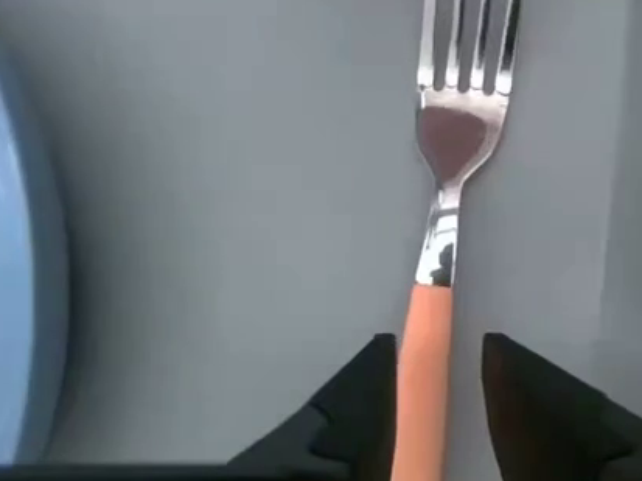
Report the horizontal and vertical correction that brings the gripper in line with the fork.
Right by 5 millimeters, up by 49 millimeters.
What's the approach distance from the fingertips to the orange-tan handle?
14 millimeters.
how much to nudge the hand left or right for the orange-tan handle
Left by 5 millimeters.
Tell me the along-axis distance from the gripper's tips to the fork.
41 millimeters.
